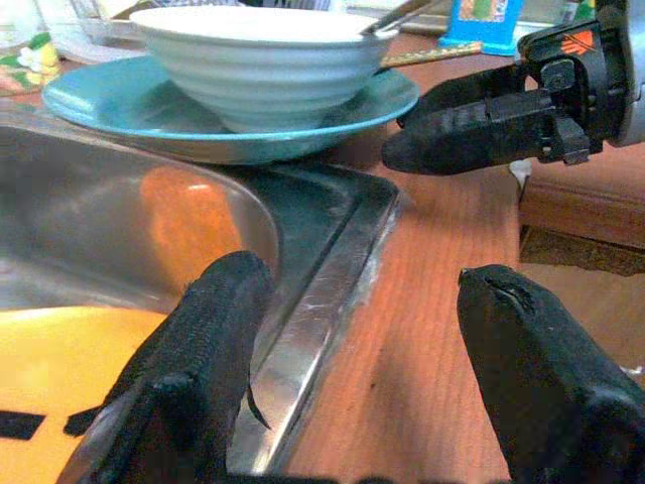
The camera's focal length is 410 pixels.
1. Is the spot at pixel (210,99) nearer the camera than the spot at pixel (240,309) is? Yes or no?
no
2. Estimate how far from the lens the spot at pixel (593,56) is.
6.4 inches
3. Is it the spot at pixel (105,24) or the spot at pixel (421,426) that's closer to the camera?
the spot at pixel (421,426)
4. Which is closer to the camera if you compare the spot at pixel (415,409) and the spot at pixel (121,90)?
the spot at pixel (415,409)
